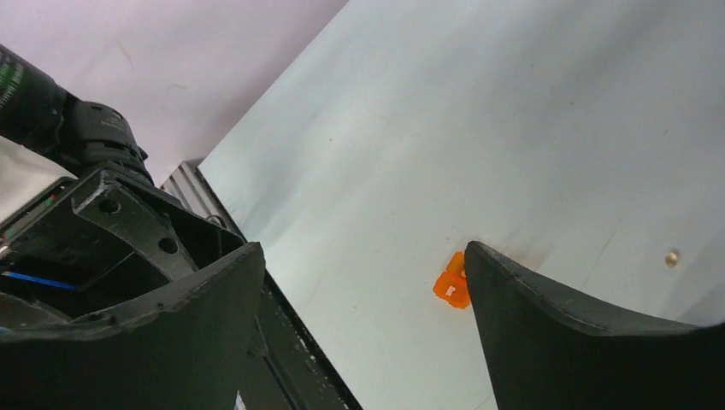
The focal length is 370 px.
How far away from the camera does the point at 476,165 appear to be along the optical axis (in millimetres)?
490

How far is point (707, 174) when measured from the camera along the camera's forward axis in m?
0.37

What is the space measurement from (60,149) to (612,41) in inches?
23.46

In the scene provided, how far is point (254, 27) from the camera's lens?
0.73 meters

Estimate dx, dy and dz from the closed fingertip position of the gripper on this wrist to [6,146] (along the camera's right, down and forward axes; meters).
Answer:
(-0.155, -0.043, 0.008)

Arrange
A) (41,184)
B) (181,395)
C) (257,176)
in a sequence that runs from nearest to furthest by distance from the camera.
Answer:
(181,395) < (41,184) < (257,176)

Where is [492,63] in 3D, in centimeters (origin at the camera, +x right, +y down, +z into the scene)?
(18.9, -21.2, 54.3)

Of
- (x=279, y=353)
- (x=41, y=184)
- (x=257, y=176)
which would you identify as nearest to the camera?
(x=41, y=184)

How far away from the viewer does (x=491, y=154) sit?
19.17 inches

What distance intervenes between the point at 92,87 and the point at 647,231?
0.84 meters

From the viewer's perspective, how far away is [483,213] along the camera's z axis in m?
0.46

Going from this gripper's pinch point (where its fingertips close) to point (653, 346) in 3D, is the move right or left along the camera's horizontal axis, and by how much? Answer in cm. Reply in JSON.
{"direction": "right", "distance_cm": 4.2}

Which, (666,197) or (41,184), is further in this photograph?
(666,197)

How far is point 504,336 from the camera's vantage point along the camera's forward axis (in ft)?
0.35

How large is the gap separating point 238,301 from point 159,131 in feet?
2.44

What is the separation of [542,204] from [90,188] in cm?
42.8

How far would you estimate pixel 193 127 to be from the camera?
769 millimetres

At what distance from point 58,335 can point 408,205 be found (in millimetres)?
472

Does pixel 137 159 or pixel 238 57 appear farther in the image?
pixel 238 57

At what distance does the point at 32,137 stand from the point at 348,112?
475 mm

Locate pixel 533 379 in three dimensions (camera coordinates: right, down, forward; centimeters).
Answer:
(4.1, 4.3, 9.0)

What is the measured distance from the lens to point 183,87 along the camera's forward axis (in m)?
0.71

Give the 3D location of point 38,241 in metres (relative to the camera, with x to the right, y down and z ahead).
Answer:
(-0.154, 0.016, 0.172)

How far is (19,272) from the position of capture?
0.18 metres

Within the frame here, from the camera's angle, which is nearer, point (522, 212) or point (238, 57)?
point (522, 212)

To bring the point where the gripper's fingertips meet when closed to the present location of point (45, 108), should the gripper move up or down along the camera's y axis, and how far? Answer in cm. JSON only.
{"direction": "up", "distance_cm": 7.3}

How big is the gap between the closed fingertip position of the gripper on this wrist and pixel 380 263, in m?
0.35
